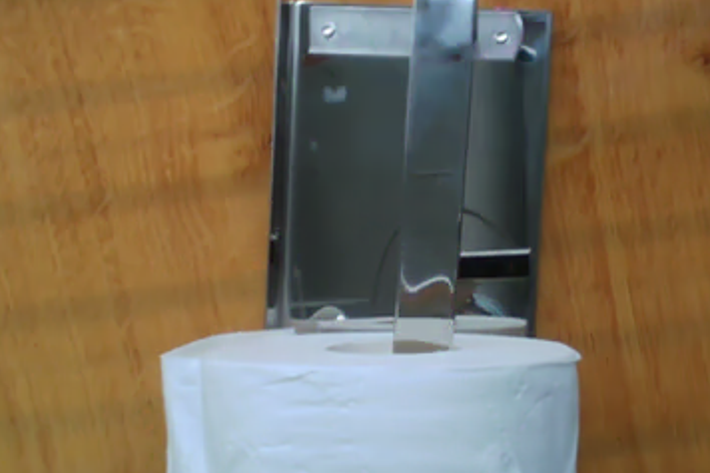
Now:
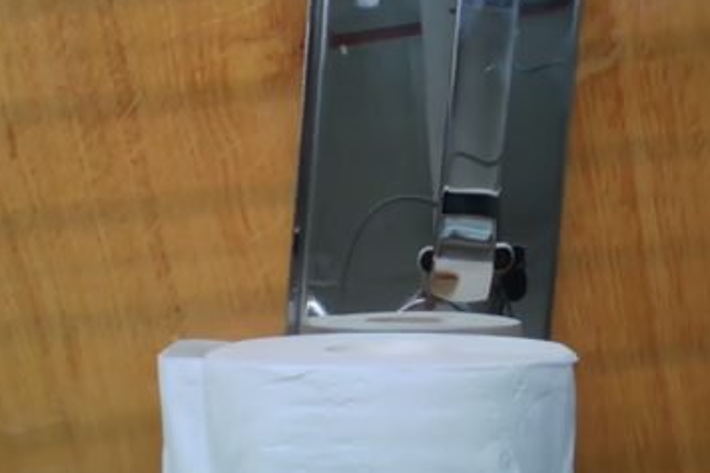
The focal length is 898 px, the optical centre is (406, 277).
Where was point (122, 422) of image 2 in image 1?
out of view
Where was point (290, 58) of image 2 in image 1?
[259, 153]
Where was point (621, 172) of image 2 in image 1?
[594, 257]
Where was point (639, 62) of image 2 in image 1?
[610, 147]
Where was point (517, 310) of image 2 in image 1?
hidden
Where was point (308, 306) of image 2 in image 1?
hidden
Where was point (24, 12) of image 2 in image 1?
out of view
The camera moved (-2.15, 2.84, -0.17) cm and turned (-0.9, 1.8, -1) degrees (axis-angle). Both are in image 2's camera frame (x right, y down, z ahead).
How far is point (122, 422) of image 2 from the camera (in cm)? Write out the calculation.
Same point in image 1: out of view, so can't triangulate
Depth by eye ≈ 33.4 cm
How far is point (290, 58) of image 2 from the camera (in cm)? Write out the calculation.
Same point in image 1: (259, 153)
Lens distortion: small
Without the rotation = (259, 153) rotated by (0.9, -1.8, 1) degrees = (232, 135)
Parallax in y = 135 - 58 = 77 px
Pixels from centre = 135 - 277 = -142 px
Depth = (focal length × move down - pixels from centre × move ahead) / parallax = (898 × 2.84 - (-142) × (-0.17)) / 77 = (2550.32 - 24.14) / 77 = 2526.18 / 77 = 32.8 cm
